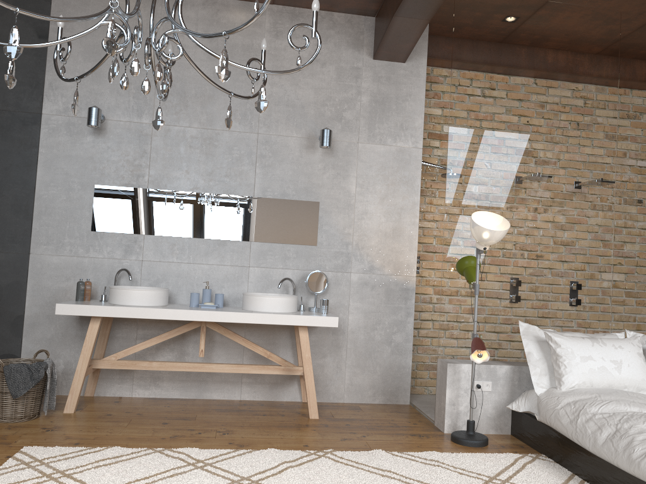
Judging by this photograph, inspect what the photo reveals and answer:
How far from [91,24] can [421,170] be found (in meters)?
3.01

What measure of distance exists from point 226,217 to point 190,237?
0.33 meters

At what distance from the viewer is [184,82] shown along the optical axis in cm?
467

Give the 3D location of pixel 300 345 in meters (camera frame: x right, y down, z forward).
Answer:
(-0.17, 0.78, 4.23)

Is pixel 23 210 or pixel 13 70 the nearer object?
pixel 13 70

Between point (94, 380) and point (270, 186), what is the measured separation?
210 cm

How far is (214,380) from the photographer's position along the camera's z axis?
15.1ft

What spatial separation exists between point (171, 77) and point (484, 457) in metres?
2.82

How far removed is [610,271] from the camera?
4444 millimetres

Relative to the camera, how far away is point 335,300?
4762mm

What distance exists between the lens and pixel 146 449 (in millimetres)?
3251

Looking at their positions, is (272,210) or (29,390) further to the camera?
(272,210)

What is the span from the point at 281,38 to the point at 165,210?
177 centimetres

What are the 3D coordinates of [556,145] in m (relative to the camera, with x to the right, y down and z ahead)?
(1.84, -0.77, 4.43)

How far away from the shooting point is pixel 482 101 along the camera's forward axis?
435 centimetres

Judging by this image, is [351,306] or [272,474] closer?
[272,474]

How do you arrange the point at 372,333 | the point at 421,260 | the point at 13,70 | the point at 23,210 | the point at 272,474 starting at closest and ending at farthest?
1. the point at 13,70
2. the point at 272,474
3. the point at 23,210
4. the point at 372,333
5. the point at 421,260

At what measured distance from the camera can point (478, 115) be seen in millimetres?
4346

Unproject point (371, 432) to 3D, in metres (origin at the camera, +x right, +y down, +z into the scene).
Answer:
(0.34, 1.33, 3.89)

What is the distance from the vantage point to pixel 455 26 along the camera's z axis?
435cm

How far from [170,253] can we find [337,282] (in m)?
1.42

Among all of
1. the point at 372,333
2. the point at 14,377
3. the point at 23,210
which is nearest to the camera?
the point at 14,377

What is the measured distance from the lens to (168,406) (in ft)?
14.0
